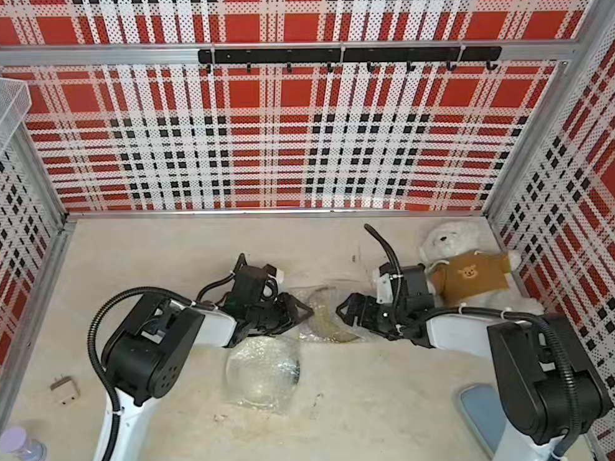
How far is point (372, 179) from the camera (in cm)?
121.9
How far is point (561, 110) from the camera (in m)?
0.994
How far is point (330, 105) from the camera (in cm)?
103.7
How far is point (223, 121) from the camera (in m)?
1.070
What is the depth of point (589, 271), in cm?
92.0
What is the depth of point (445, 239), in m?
1.049
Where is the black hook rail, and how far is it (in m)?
(450, 56), 0.903 m
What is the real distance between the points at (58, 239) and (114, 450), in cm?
77.2
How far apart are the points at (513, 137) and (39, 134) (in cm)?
112.9
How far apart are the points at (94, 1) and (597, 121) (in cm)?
99.6
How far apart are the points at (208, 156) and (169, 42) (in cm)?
30.2
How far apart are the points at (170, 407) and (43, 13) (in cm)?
79.8
